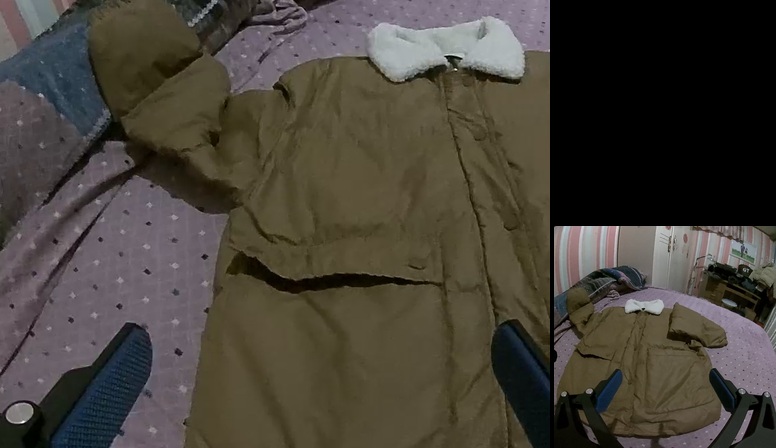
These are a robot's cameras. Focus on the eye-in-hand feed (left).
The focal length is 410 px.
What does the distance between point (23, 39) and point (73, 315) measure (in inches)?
29.80

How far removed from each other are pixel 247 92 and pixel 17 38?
67.3cm

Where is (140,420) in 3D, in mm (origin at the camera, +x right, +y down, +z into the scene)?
(-132, 186, 351)

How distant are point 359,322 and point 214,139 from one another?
0.334 metres

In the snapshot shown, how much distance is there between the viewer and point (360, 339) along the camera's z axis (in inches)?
12.28

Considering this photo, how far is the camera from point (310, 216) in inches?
16.83

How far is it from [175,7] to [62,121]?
0.284 metres

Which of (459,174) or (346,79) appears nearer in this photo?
(459,174)

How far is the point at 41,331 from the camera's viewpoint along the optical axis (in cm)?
44.7

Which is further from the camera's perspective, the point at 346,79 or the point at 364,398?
the point at 346,79

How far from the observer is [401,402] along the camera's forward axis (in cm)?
26.8

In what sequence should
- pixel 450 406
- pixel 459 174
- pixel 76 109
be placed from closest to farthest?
pixel 450 406 → pixel 459 174 → pixel 76 109

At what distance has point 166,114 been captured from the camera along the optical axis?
548mm

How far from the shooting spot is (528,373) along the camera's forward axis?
0.270 ft

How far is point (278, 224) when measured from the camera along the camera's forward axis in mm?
434

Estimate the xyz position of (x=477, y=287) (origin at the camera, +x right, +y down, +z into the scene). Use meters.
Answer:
(0.167, 0.053, 0.315)

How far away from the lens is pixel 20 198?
0.498 m

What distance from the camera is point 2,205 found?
0.478 m

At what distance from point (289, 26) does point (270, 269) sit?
0.610 metres

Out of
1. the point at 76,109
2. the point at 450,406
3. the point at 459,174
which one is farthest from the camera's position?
the point at 76,109

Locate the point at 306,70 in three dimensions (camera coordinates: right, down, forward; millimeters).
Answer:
(44, -223, 576)

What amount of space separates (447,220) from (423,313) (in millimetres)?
105

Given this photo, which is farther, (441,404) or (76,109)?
(76,109)
